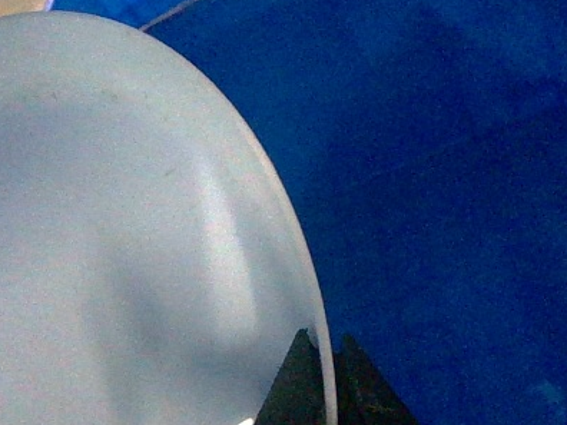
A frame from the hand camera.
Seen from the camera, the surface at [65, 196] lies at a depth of 5.7 inches.
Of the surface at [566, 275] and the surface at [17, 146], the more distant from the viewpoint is the surface at [566, 275].
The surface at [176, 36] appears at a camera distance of 11.7 inches.
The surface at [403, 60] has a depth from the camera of 12.4 inches.
